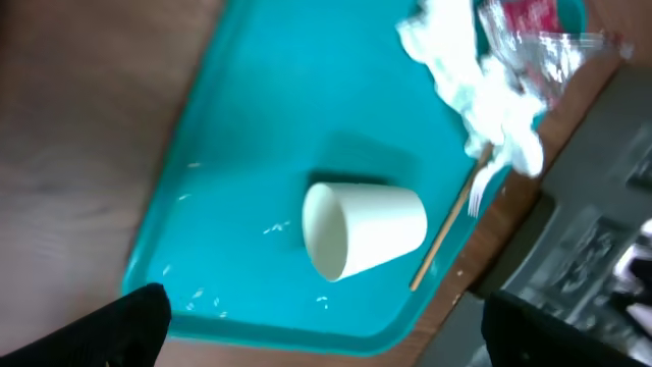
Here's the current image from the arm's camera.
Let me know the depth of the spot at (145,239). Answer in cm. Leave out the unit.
23.6

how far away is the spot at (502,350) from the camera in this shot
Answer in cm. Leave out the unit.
8.5

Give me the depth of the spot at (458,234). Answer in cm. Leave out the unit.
35.8

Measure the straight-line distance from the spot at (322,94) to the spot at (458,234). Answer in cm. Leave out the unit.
21.7

